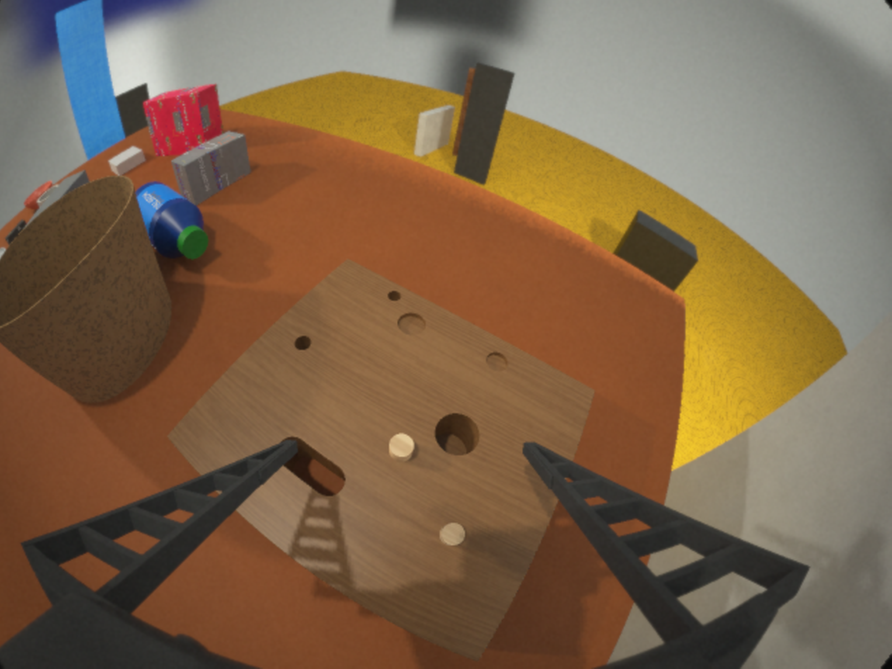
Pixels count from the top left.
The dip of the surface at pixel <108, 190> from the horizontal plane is 86 deg.
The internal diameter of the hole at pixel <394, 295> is 1 cm.
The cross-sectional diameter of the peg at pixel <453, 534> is 1 cm.
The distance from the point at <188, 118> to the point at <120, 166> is 18 cm.
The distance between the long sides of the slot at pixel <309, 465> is 2 cm.
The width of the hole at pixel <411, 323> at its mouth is 2 cm.
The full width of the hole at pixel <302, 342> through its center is 1 cm.
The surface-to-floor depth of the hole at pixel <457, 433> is 4 cm.
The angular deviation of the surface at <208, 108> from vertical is 0 deg.
